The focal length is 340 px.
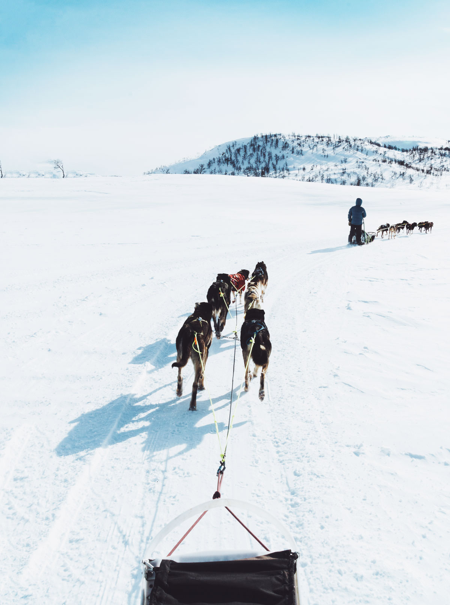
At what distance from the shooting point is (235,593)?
1533 millimetres

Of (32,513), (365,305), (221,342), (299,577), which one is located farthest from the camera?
(365,305)

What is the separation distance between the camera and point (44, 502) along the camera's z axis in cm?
270

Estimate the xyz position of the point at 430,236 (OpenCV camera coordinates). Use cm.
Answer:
(1067, -343, 1747)

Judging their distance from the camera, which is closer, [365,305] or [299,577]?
[299,577]

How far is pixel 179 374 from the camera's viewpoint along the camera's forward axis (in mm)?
4070

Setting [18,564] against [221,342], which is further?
[221,342]

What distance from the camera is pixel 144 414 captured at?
3.82 meters

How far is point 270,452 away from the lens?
3.18m

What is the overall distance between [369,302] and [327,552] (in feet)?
19.1

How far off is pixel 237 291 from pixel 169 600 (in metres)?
5.89

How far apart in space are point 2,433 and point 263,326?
3103 mm

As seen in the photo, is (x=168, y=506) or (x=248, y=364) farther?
(x=248, y=364)

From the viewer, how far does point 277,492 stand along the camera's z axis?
2.74m

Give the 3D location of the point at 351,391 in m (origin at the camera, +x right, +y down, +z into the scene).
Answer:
(1.54, 1.08, 4.10)

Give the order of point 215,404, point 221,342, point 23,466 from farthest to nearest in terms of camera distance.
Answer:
point 221,342 → point 215,404 → point 23,466

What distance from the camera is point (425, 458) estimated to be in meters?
3.02

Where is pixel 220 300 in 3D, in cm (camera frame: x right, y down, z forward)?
(-8, -4, 589)

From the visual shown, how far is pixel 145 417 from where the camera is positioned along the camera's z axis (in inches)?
148

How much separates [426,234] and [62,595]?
20884mm

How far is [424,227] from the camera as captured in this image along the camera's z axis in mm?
19328

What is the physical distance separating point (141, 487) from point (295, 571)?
1.61 metres

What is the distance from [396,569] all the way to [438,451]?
1.36 m
